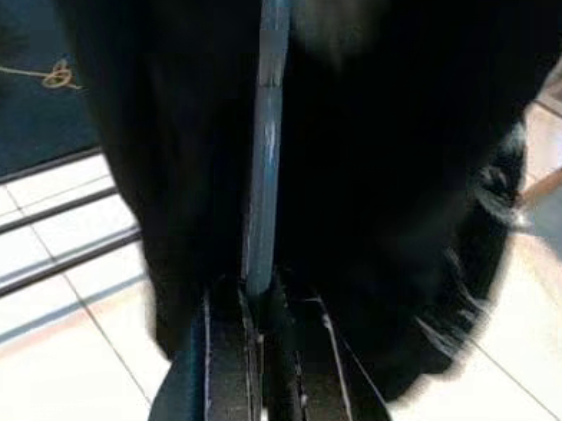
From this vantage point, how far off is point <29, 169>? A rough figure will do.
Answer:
about 1.09 meters
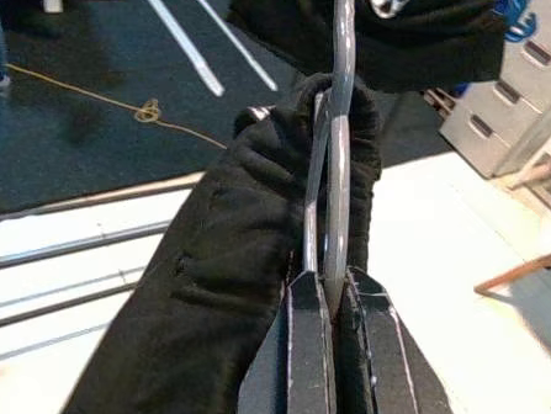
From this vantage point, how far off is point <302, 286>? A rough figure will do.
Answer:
about 0.09 meters
